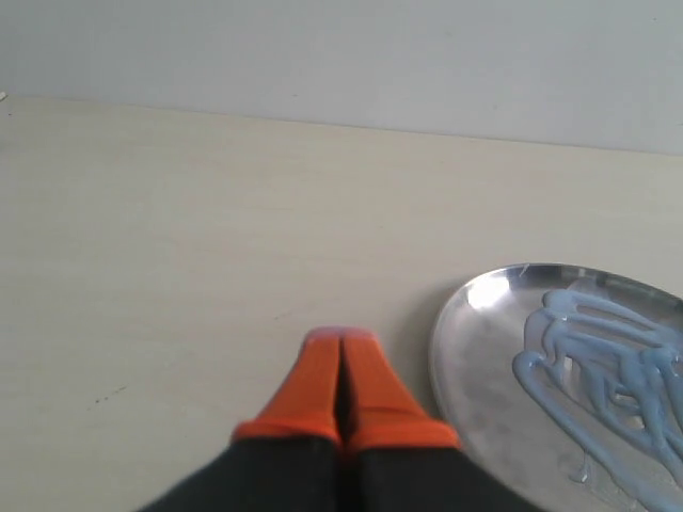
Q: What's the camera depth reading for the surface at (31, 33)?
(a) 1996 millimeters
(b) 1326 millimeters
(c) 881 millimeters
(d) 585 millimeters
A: d
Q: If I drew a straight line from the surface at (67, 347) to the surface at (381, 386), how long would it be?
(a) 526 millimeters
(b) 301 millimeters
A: b
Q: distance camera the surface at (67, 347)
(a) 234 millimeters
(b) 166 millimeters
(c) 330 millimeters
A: c
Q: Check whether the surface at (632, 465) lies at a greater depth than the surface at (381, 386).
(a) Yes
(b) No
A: a
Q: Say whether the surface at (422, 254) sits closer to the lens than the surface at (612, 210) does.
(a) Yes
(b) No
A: a
